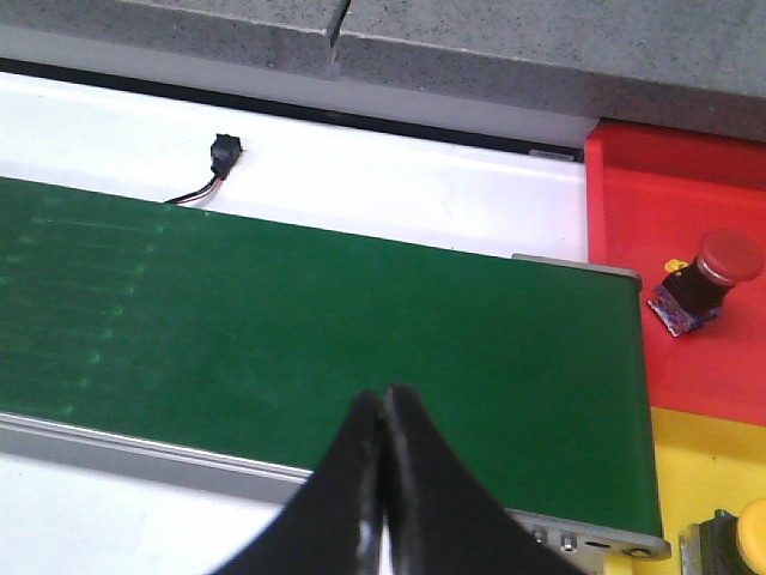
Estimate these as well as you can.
The remaining forward travel before the fingers are even with the red button at (733, 256) is 0.246 m.
The lateral move that lines the hand up with the yellow button at (751, 526) is 0.167 m to the right.
Measured in the wrist cam image, the yellow button at (751, 526)'s vertical distance from the end effector's aim line is 0.133 m down.
Looking down the gripper's axis, the fingertips are behind the yellow button at (751, 526) by 0.117 m.
